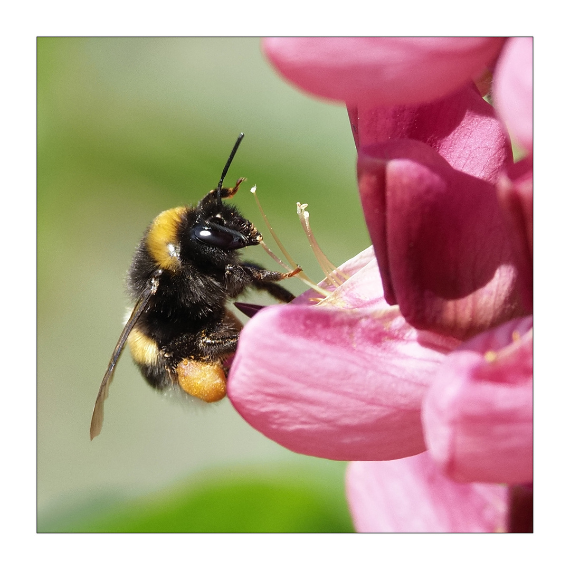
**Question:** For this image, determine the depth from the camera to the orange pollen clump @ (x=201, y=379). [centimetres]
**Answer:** 8.9 cm

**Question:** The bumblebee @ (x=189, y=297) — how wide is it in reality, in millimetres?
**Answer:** 12 mm

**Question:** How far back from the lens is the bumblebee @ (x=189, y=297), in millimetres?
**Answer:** 88 mm

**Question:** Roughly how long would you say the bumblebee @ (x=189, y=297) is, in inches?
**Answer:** 1.0 in

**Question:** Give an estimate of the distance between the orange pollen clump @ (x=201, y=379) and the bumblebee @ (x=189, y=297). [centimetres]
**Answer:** 0.6 cm

